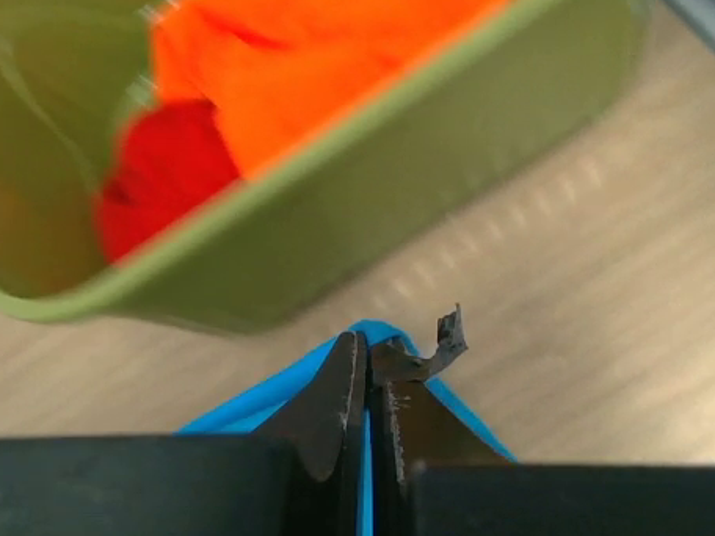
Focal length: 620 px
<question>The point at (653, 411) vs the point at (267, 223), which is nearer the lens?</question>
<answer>point at (267, 223)</answer>
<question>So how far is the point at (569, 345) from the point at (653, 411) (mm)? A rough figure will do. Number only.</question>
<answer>54</answer>
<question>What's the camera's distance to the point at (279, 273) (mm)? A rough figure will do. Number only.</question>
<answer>327</answer>
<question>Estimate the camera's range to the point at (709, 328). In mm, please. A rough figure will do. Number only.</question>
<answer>316</answer>
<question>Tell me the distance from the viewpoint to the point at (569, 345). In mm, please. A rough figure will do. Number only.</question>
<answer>340</answer>
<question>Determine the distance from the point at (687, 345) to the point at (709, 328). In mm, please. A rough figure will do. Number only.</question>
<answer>15</answer>
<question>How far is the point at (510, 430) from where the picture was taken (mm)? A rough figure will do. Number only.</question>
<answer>339</answer>
